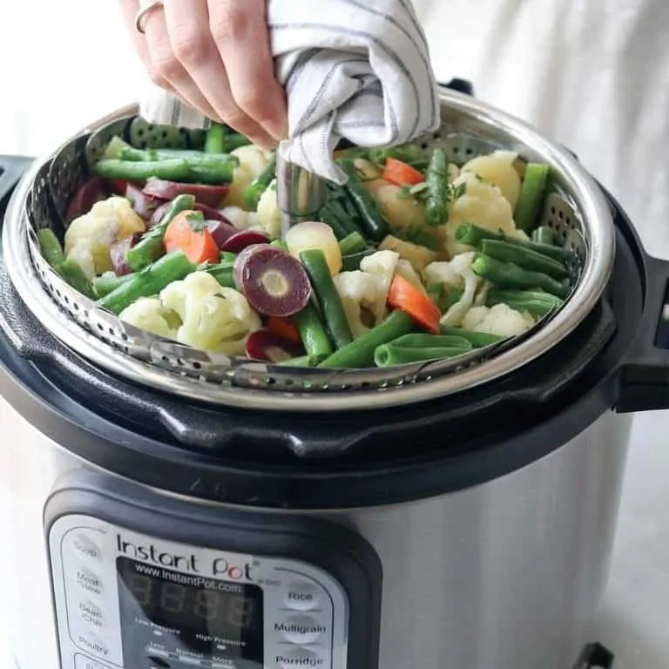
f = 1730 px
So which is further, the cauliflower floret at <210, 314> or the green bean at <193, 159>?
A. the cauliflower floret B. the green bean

B

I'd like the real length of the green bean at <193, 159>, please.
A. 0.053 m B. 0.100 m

A

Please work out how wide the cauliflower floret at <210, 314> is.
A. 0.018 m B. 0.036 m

B

